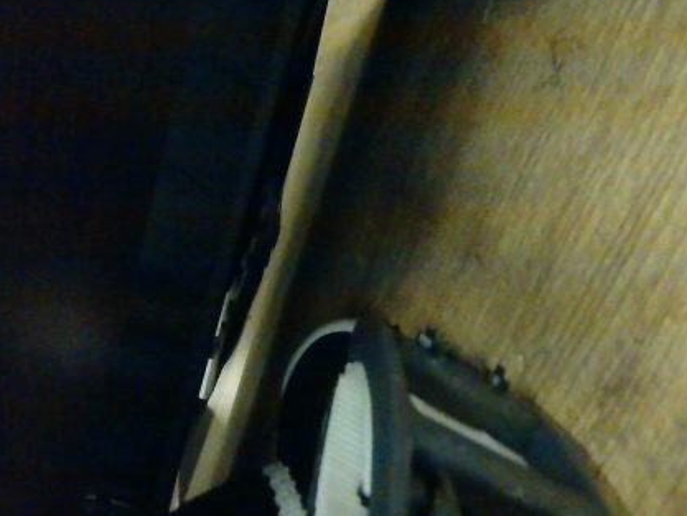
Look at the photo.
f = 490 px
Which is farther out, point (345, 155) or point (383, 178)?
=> point (345, 155)
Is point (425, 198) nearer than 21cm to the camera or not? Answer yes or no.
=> Yes
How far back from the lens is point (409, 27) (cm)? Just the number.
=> 22.0
